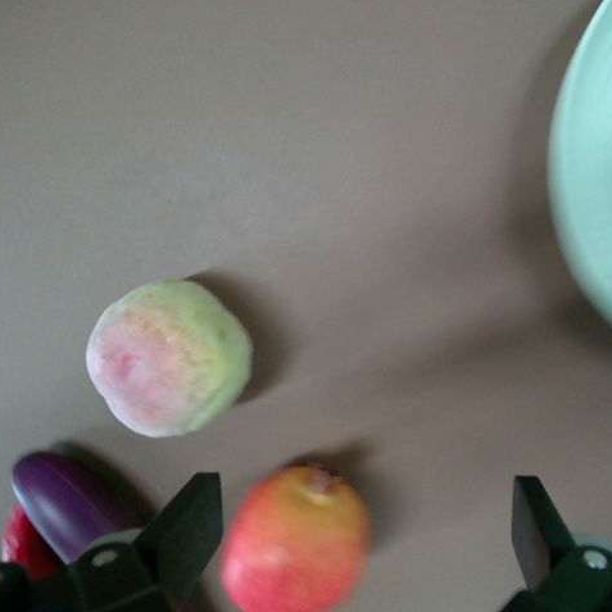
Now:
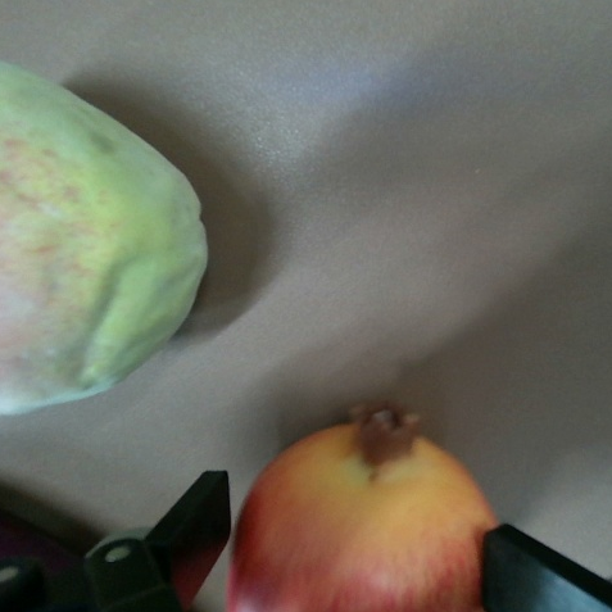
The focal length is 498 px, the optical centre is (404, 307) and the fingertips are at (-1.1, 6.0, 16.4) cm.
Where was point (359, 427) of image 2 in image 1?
[312, 472]
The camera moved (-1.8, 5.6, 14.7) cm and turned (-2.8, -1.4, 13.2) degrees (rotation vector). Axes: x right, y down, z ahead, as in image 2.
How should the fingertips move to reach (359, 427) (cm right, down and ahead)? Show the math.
In image 1: (312, 472)
Lens distortion: small, but the shift is too small to rely on once the turn is undone
Depth by eye ≈ 14.4 cm
Right of the camera = (x - centre x) × depth / focal length = (359 - 404) × 14.4 / 498 = -1.3 cm
Down from the camera = (y - centre y) × depth / focal length = (427 - 307) × 14.4 / 498 = 3.5 cm
From the fingertips = (right, down, depth) - fingertips = (-1.3, 3.5, 14.4) - (-1.1, 6.0, 16.4) = (-0.2, -2.5, -2.0) cm
Between the fingers? no
